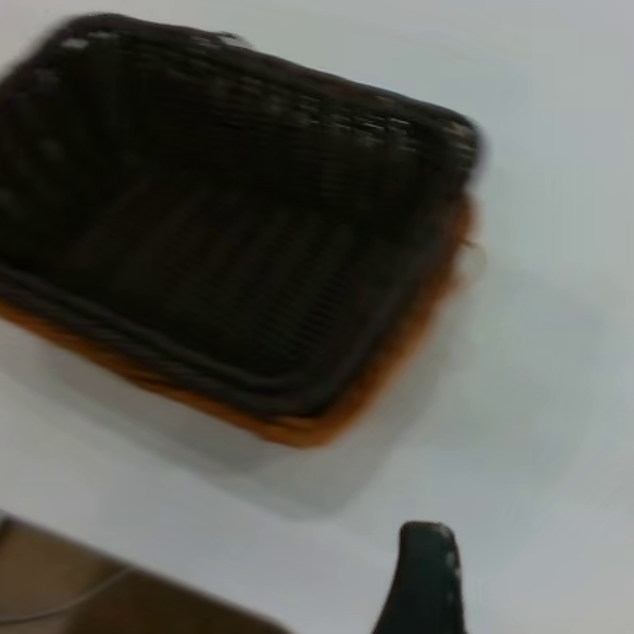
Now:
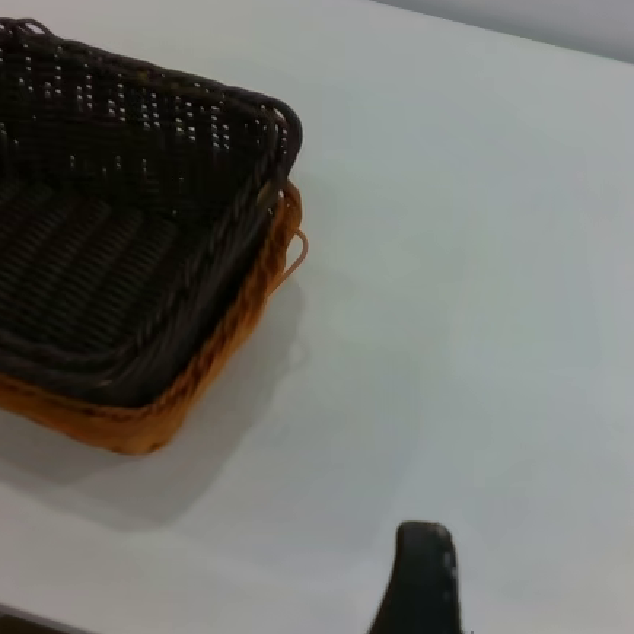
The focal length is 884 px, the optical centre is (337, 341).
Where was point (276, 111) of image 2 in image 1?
[463, 127]
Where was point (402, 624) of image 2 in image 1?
on the gripper
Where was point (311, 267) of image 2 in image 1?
[485, 273]
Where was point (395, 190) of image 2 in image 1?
[577, 191]
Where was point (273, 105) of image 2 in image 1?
[460, 121]
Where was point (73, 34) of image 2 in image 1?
[261, 28]
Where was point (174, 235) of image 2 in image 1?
[352, 239]
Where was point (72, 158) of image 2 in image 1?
[258, 163]
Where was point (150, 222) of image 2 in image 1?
[330, 225]
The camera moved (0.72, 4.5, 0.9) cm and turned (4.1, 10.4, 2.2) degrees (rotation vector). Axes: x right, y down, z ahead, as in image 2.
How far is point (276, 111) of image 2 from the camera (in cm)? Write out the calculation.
Match in image 1: (463, 127)
Lens distortion: small
Without the rotation = (463, 127) rotated by (-4.1, -10.4, -2.2) degrees = (294, 193)
Parallax in y = 193 - 111 = 82 px
Pixels from centre = 193 - 341 = -148 px
Depth = (focal length * move down - pixels from centre * move ahead) / parallax = (884 * 4.5 - (-148) * 0.9) / 82 = (3978 - (-133.2)) / 82 = 4111.2 / 82 = 50.1 cm
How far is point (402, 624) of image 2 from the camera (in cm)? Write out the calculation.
Match in image 1: it moves with the camera, so can't triangulate
Estimated depth: about 9.8 cm
